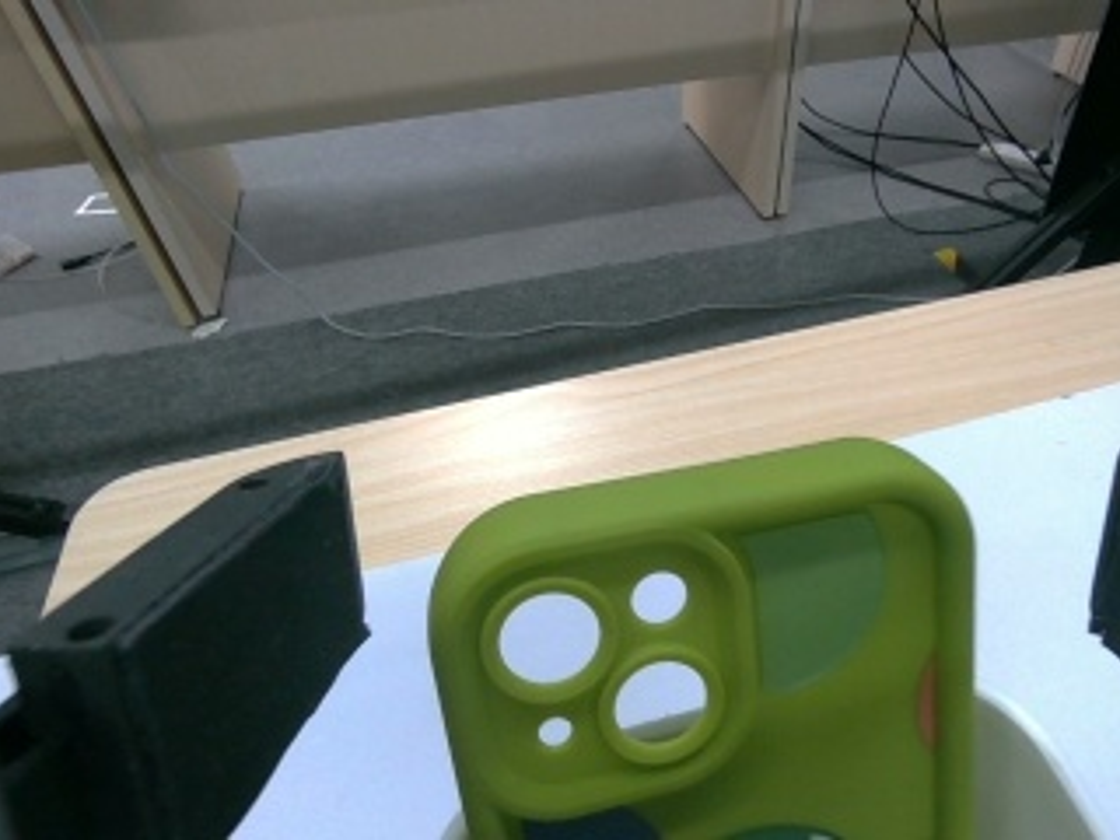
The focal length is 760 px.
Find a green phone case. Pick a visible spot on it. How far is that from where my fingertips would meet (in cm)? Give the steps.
Where the fingertips would meet: at (727, 471), depth ~ 11.4 cm
Green phone case: at (719, 659), depth ~ 10.2 cm
Ahead = object depth - fingertip depth = 10.2 - 11.4 = -1.2 cm
Right of the fingertips ~ -0.2 cm
Down from the fingertips ~ 2.5 cm
Distance = sqrt(ahead**2 + right**2 + down**2) = sqrt((-1.2)**2 + (-0.2)**2 + 2.5**2) = 2.8 cm
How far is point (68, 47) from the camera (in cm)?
112.0
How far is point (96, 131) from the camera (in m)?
1.210
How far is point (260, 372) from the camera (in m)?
1.391
